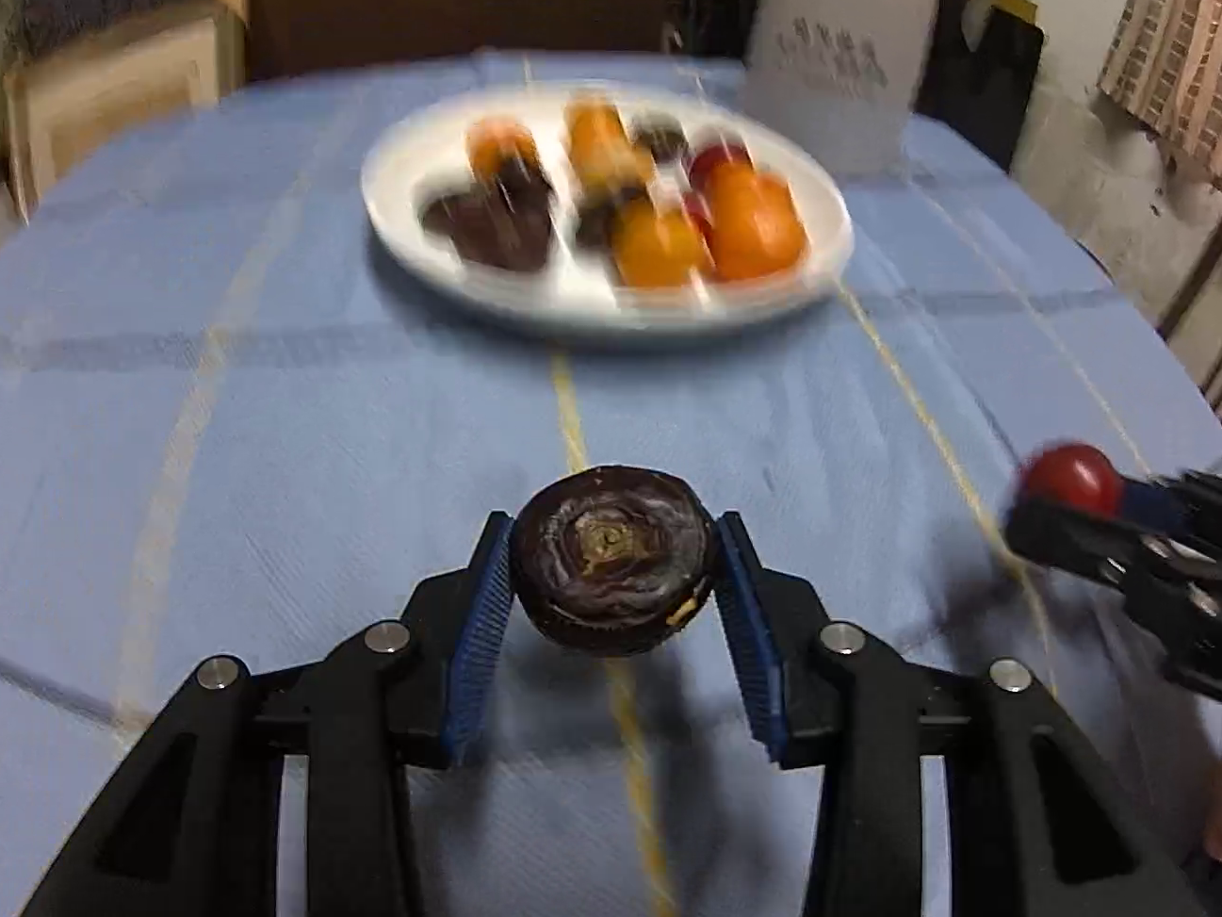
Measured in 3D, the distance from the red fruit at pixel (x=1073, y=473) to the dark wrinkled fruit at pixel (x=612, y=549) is 0.129 metres.
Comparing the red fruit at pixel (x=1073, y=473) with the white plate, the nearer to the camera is the red fruit.
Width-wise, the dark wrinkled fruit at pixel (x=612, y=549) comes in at 0.039 metres.
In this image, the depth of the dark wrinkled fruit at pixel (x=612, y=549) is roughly 0.106 metres.
